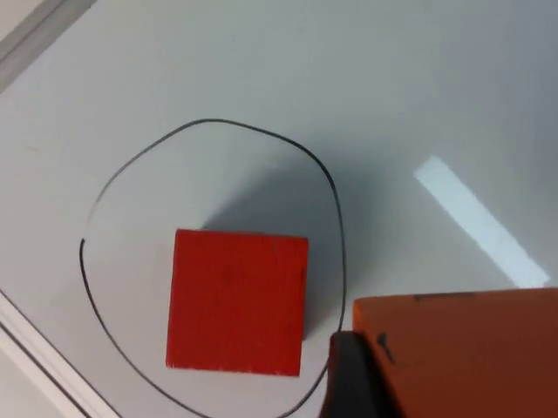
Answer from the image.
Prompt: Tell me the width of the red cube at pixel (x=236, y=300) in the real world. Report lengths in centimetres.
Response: 4.9 cm

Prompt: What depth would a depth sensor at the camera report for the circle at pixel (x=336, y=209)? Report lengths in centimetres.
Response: 25.3 cm

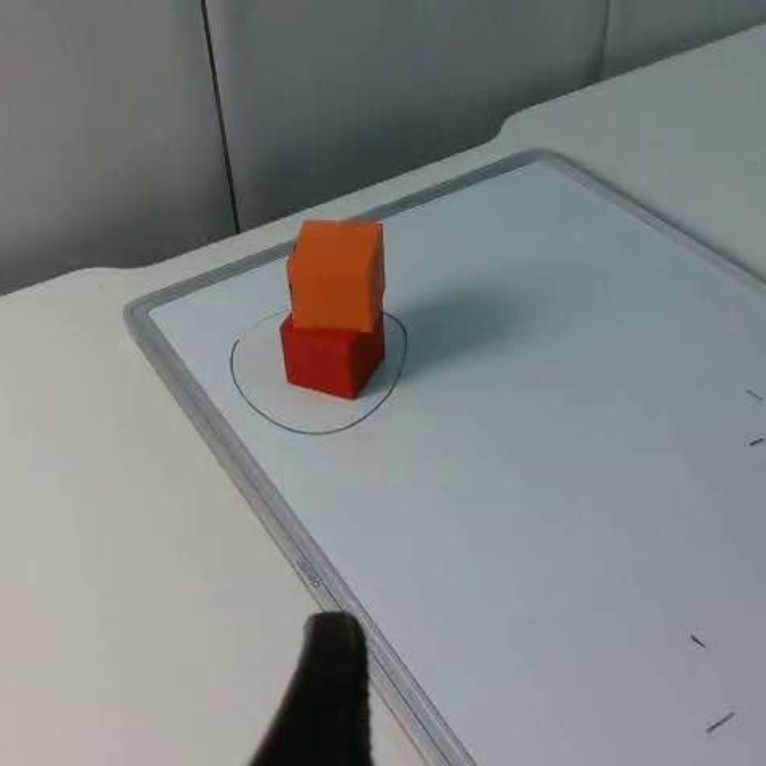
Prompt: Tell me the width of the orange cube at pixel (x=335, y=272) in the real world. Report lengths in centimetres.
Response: 5.7 cm

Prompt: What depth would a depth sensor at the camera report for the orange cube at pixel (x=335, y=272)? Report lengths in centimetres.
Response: 57.2 cm

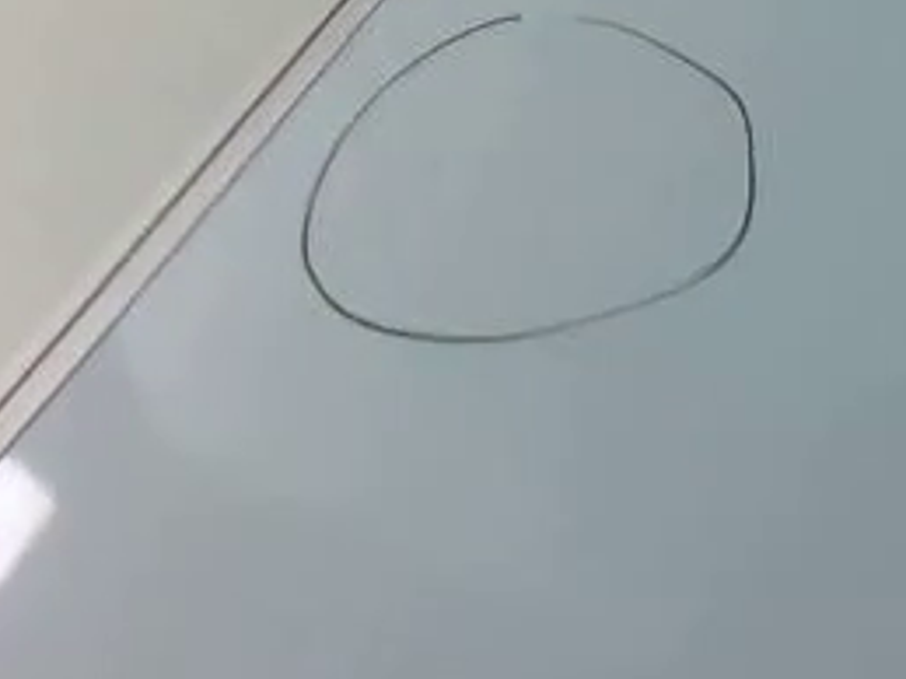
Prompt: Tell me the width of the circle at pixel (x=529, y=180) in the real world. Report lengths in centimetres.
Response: 13.0 cm

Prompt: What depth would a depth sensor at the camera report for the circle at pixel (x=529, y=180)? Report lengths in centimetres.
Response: 62.8 cm

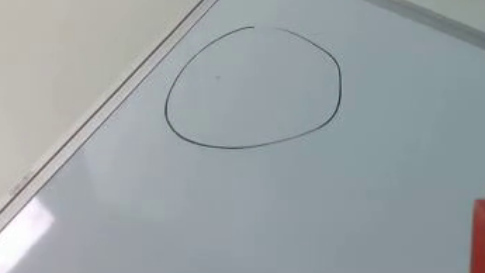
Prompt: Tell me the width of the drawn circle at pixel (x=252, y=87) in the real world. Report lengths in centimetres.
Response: 13.0 cm

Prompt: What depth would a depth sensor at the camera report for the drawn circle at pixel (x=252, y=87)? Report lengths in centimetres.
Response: 65.2 cm

